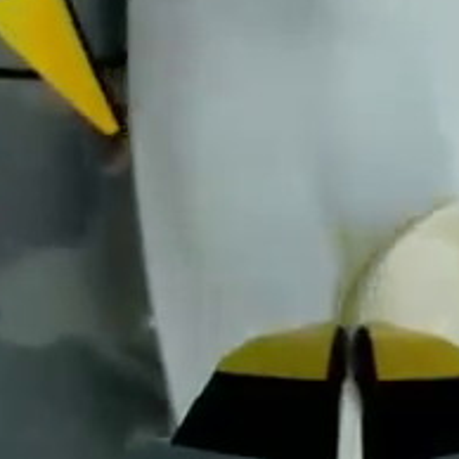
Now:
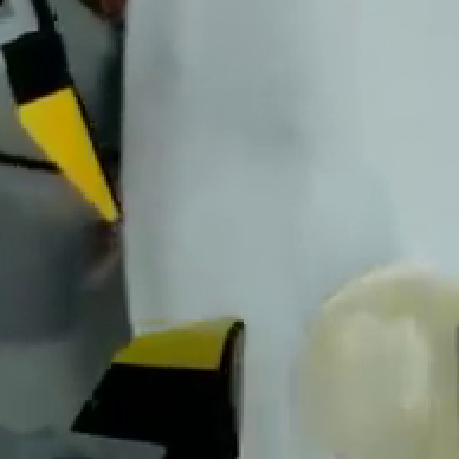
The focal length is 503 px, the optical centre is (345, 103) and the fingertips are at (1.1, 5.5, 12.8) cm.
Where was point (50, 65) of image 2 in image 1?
out of view
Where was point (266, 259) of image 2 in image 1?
[297, 176]
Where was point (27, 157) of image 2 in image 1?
[6, 67]
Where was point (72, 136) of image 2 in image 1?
[54, 32]
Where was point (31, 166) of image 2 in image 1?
[12, 76]
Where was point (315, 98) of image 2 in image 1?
out of view
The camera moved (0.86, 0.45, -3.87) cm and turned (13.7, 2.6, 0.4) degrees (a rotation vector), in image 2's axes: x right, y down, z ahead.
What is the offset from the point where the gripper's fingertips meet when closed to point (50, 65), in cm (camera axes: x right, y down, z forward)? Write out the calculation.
Same point in image 1: out of view, so can't triangulate
Depth ≈ 14.5 cm
Right of the camera ≈ -9.7 cm
Down from the camera ≈ -1.3 cm
Offset = (right, down, depth) − fingertips = (-9.7, -1.3, 14.5) − (1.1, 5.5, 12.8) = (-10.8, -6.8, 1.7) cm
If I closed now, would that point be between the fingertips? no
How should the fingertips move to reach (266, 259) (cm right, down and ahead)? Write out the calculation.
Same point in image 1: (297, 176)
Lens distortion: too large to triangulate
Depth ≈ 26.1 cm
Right of the camera ≈ -4.3 cm
Down from the camera ≈ 8.5 cm
Offset = (right, down, depth) − fingertips = (-4.3, 8.5, 26.1) − (1.1, 5.5, 12.8) = (-5.4, 3.0, 13.3) cm
If I closed now, would that point be between the fingertips? no
